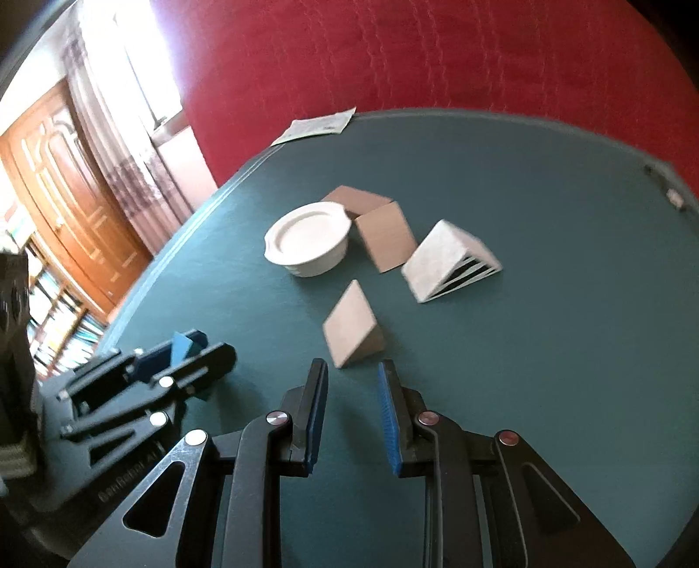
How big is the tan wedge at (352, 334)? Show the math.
True size ≈ 3.3 cm
Opposite edges: (338, 301), (363, 359)
Size in the image = √((363 − 338)² + (359 − 301)²) = 63 px
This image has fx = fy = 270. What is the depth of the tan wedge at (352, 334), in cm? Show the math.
Distance from the camera = focal length × true size ÷ size in the image = 270 × 3.3 ÷ 63 = 14.1 cm
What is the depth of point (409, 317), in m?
0.147
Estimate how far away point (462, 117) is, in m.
0.317
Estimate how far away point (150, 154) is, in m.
1.228
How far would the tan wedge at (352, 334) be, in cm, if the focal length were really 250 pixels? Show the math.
Distance from the camera = focal length × true size ÷ size in the image = 250 × 3.3 ÷ 63 = 13.1 cm
